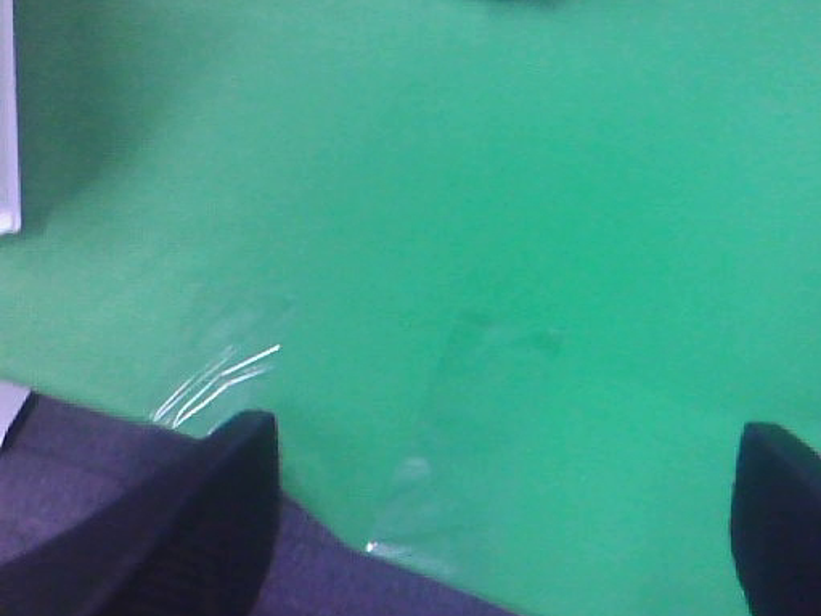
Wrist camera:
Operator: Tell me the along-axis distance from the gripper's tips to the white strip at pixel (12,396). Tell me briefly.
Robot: Roughly 278 millimetres ahead of the tips.
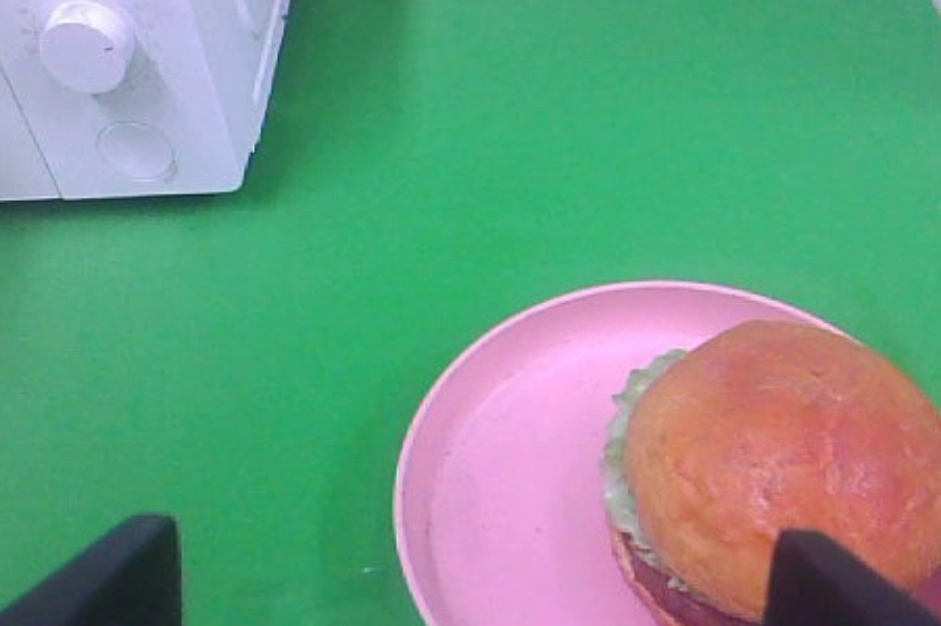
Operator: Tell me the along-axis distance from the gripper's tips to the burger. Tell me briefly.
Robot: Roughly 180 millimetres ahead of the tips.
